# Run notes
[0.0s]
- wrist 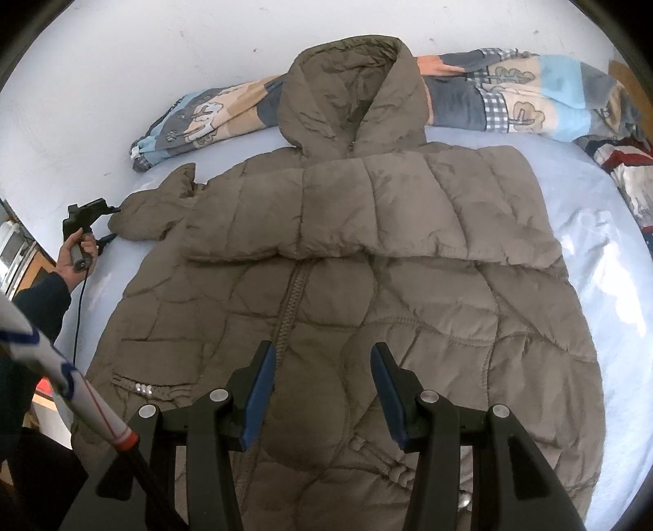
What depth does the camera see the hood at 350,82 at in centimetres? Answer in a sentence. The camera depth at the hood at 350,82 is 37.7 cm.
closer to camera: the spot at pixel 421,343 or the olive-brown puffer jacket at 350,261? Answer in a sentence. Comparing the spot at pixel 421,343 with the olive-brown puffer jacket at 350,261, the nearer to the camera is the spot at pixel 421,343.
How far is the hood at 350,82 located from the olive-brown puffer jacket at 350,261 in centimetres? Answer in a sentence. In the real scene, the hood at 350,82 and the olive-brown puffer jacket at 350,261 are separated by 41.7 cm, point to point.
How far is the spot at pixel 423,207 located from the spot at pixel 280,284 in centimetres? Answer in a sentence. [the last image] The direct distance between the spot at pixel 423,207 and the spot at pixel 280,284 works out to 14.0 cm.
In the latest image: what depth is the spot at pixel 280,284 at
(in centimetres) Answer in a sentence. From the look of it, the spot at pixel 280,284 is 21.1 cm from the camera.
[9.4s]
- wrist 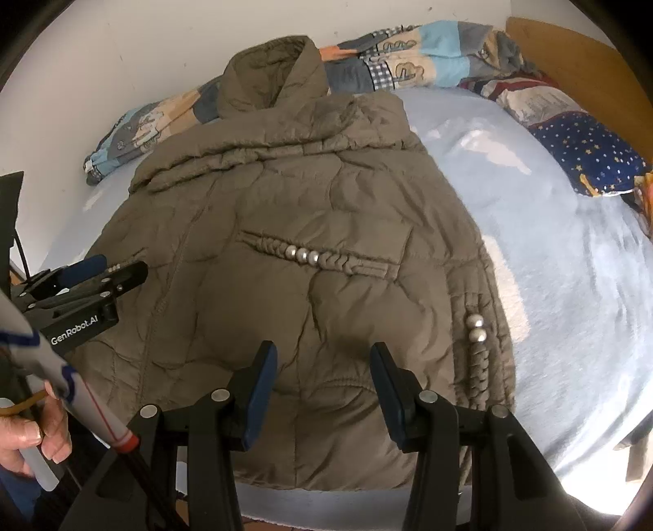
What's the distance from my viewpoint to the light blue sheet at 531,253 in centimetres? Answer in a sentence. In camera coordinates, the light blue sheet at 531,253 has a depth of 18.2 cm.
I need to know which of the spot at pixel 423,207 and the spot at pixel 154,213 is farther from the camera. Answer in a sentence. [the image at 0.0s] Given the spot at pixel 423,207 and the spot at pixel 154,213, the farther one from the lens is the spot at pixel 154,213.
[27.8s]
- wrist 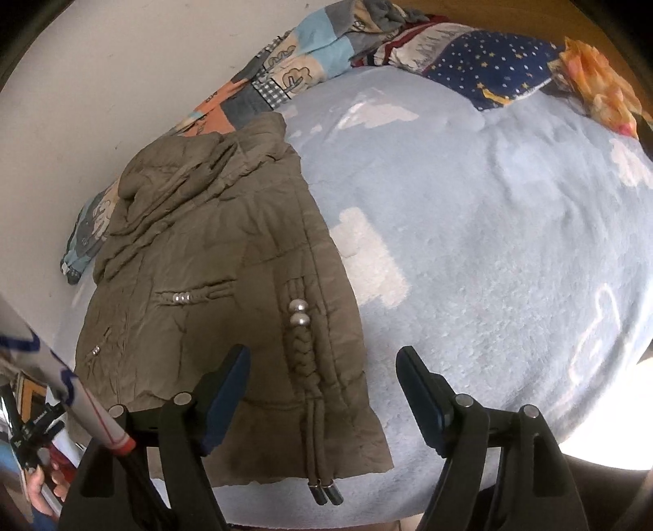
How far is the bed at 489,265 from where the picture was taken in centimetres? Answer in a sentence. The z-distance from the camera to the bed at 489,265 is 14.4 cm.
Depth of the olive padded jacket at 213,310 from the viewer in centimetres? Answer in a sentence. From the lens, the olive padded jacket at 213,310 is about 17.8 cm away.
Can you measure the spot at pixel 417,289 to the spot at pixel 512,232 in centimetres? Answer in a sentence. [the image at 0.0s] The 3D distance between the spot at pixel 417,289 and the spot at pixel 512,232 comes to 11.0 cm.
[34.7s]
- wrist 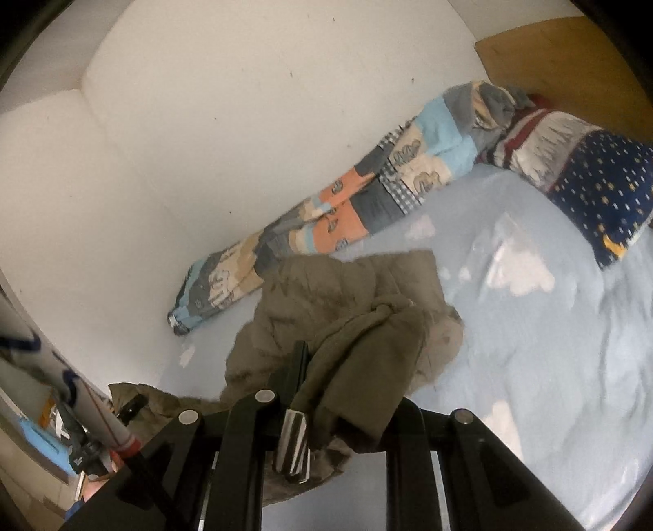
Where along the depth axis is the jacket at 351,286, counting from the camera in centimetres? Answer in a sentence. The estimated depth of the jacket at 351,286 from the camera is 43.5 cm.
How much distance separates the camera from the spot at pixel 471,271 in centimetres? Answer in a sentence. Relative to the camera, the spot at pixel 471,271 sits at a depth of 40.1 cm.
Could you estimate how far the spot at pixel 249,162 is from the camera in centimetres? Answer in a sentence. In this image, the depth of the spot at pixel 249,162 is roughly 112.7 cm.
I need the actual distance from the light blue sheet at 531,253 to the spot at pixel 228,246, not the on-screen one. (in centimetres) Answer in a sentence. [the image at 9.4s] The vector from the light blue sheet at 531,253 to the spot at pixel 228,246 has a length of 28.7 cm.
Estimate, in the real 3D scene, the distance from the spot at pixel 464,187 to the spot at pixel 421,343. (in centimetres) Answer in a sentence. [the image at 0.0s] The real-world distance between the spot at pixel 464,187 and the spot at pixel 421,343 is approximately 16.0 cm.
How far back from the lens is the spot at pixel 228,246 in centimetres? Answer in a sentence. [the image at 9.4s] Looking through the camera, the spot at pixel 228,246 is about 20.8 cm away.
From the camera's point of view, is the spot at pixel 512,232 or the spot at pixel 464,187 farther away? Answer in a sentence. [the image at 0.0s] Of the spot at pixel 464,187 and the spot at pixel 512,232, the more distant from the viewpoint is the spot at pixel 464,187.
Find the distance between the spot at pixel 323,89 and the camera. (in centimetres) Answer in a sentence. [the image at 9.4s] Measured from the camera, the spot at pixel 323,89 is 42.5 cm away.
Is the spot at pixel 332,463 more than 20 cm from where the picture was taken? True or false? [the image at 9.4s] False
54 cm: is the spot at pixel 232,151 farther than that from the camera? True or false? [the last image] True
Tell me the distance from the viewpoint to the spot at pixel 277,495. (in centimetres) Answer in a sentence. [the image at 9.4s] The camera depth at the spot at pixel 277,495 is 12.5 cm.
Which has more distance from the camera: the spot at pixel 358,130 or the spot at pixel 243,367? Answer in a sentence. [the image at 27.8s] From the camera's viewpoint, the farther of the spot at pixel 243,367 and the spot at pixel 358,130 is the spot at pixel 358,130.
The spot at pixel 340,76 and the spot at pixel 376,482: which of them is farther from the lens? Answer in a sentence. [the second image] Comparing how far the spot at pixel 340,76 and the spot at pixel 376,482 are from the camera, the farther is the spot at pixel 340,76.
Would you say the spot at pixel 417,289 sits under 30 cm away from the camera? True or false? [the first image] True
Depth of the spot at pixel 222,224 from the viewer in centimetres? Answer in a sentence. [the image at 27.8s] From the lens, the spot at pixel 222,224 is about 23.4 cm away.
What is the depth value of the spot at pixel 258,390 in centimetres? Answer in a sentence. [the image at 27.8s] The camera depth at the spot at pixel 258,390 is 13.8 cm.
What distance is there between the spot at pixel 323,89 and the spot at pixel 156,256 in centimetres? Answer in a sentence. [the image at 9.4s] The distance separating the spot at pixel 323,89 and the spot at pixel 156,256 is roughly 47.0 cm.
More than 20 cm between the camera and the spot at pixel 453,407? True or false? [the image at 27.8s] False
